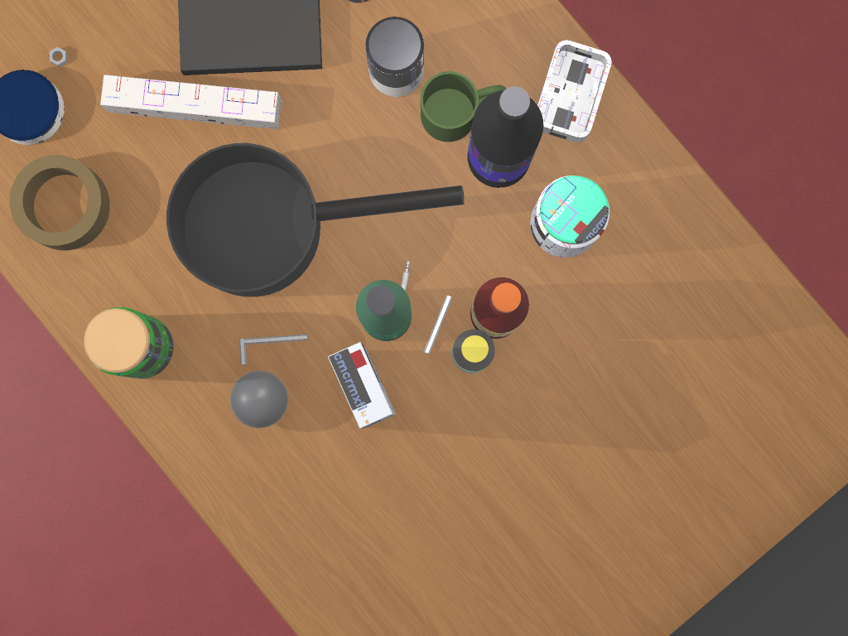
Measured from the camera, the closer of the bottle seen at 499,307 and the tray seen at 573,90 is the bottle.
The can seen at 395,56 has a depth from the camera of 1.62 m.
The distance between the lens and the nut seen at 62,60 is 1.73 m.
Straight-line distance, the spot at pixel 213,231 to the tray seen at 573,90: 0.46 m.
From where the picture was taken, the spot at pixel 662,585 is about 1.70 m away.
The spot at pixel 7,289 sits 2.52 m from the camera.
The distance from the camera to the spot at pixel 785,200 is 2.53 m.
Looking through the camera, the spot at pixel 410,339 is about 1.72 m away.
